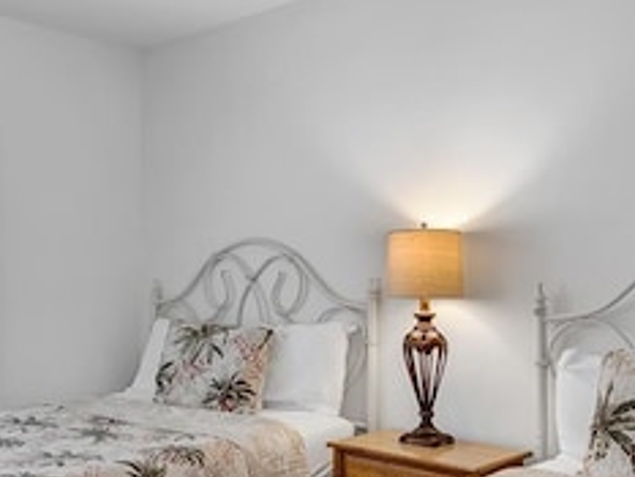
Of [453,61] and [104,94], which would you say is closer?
[453,61]

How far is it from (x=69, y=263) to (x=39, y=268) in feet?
0.59

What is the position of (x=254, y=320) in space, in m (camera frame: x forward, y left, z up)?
(3.94, 0.31, -0.39)

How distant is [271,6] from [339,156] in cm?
80

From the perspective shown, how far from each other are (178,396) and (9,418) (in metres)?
0.70

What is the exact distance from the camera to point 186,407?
3387mm

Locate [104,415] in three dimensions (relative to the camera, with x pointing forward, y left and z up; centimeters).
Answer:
(321, 85, -70)

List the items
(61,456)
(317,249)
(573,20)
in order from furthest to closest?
(317,249) > (573,20) > (61,456)

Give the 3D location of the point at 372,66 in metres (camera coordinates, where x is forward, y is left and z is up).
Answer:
(3.59, -0.20, 0.71)

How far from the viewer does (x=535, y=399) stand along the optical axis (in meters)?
3.08

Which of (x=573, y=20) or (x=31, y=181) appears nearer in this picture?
(x=573, y=20)

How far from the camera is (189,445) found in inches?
108

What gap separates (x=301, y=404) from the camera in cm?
348

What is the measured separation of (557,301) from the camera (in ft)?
10.0

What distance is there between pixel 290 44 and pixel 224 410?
5.46ft

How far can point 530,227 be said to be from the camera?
10.3 ft

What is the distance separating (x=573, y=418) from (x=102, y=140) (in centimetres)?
270

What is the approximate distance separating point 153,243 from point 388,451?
197 centimetres

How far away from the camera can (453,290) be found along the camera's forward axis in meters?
3.11

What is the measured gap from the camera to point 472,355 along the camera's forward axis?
3.26 m

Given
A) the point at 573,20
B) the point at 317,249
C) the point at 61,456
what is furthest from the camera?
the point at 317,249

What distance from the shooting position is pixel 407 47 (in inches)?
137

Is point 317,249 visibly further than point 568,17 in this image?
Yes
